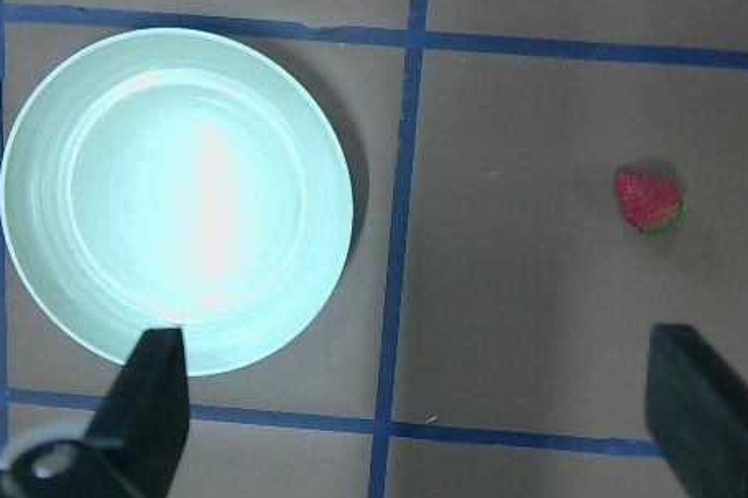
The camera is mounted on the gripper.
[request] Robot, how far are your fingertips from the strawberry near (648, 198), in metres? Roughly is fine.
[reply] ~0.29 m
[request] Estimate the distance from the fingertips to the plate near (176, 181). (Unit: metres) Roughly is fine.
[reply] ~0.30 m
